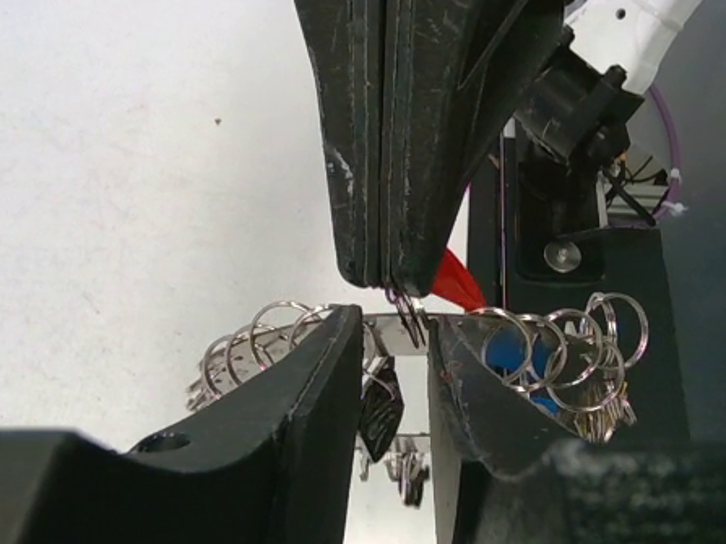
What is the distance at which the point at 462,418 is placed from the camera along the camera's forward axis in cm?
8.6

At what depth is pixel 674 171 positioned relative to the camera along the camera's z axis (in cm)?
54.5

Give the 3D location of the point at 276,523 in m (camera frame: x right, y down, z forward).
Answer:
(-0.009, 0.027, 0.071)

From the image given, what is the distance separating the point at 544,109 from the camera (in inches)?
17.18

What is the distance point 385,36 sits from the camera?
106mm

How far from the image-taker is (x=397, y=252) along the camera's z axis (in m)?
0.122

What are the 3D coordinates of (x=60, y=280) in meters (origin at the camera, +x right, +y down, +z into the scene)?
(-0.242, 0.006, 0.533)

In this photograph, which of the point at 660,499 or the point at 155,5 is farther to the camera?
the point at 155,5

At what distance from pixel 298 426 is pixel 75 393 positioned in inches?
18.06

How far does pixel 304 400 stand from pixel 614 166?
52.4 centimetres

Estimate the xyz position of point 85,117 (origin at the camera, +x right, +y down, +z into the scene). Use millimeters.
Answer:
(-257, -144, 608)

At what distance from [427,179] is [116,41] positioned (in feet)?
2.086

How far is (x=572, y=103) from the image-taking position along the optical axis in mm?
422

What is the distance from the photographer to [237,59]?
63.4 centimetres

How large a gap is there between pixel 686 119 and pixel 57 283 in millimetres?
574

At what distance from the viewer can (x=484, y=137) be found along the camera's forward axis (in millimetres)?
123

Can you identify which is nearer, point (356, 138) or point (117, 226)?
point (356, 138)

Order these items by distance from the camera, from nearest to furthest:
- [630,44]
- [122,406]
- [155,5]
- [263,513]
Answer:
1. [263,513]
2. [630,44]
3. [122,406]
4. [155,5]

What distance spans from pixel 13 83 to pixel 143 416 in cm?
37.0

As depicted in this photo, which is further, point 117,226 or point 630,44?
point 117,226

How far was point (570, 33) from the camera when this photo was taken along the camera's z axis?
41.4cm

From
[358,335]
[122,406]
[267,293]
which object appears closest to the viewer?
[358,335]

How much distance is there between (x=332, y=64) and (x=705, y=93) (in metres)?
0.603
